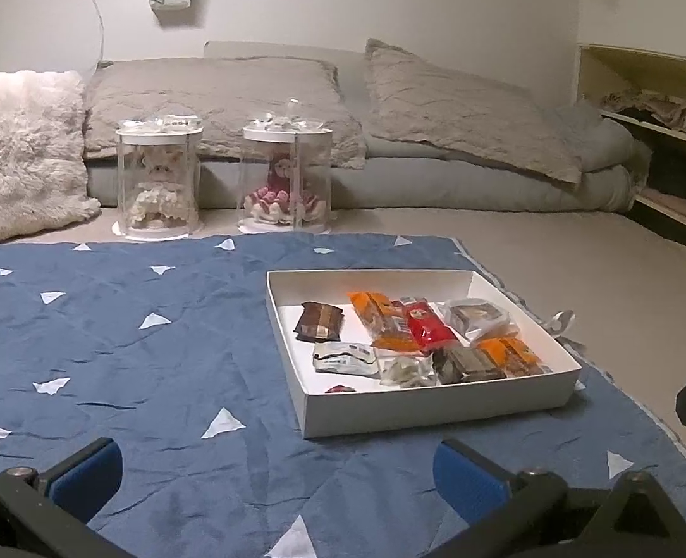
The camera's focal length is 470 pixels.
Question: What's the camera depth reading for the point at (510, 92)? (in centimeters)
Answer: 148 cm

Question: How much extra depth does the point at (618, 193) have over the point at (33, 49)? (in centimeters)
Answer: 34 cm

Question: Can you tell if the point at (401, 180) is more than 80 cm away from the camera?
Answer: Yes

